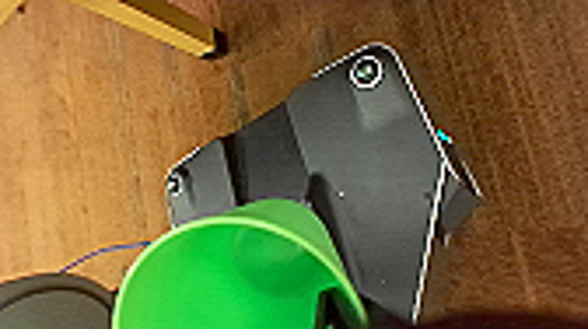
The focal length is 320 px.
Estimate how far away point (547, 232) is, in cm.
65.7
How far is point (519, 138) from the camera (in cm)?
67.3
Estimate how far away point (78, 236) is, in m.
1.648
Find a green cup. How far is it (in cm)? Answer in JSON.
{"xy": [236, 271], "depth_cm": 18.5}
